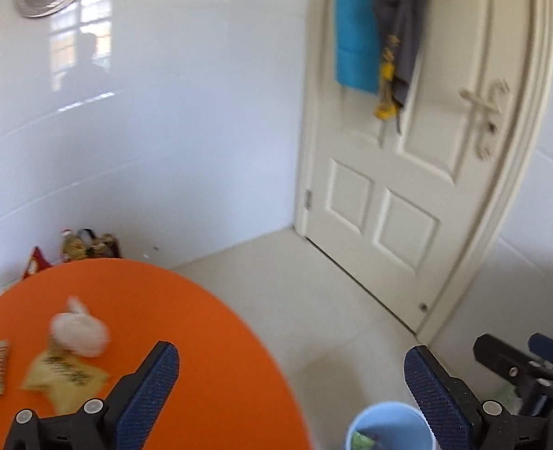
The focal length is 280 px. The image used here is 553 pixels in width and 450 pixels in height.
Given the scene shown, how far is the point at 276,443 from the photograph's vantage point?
0.223m

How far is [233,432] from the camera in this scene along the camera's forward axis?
0.236m

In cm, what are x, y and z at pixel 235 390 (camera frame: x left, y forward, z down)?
(4.8, 27.7, 18.3)

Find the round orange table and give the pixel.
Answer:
[206, 405]

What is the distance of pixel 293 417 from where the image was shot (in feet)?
0.806

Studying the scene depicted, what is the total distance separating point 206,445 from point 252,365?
111 mm

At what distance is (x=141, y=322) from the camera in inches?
14.62

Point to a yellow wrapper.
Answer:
(63, 377)

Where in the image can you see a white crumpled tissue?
(79,328)

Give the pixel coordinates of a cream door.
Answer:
(417, 128)

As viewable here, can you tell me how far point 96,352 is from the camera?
1.069ft

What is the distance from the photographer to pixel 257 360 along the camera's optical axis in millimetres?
308

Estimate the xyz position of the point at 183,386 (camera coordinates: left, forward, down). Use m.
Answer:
(0.112, 0.283, 0.187)

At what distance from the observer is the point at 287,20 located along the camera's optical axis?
91.0cm

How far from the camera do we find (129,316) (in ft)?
1.262

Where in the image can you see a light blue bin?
(390, 443)
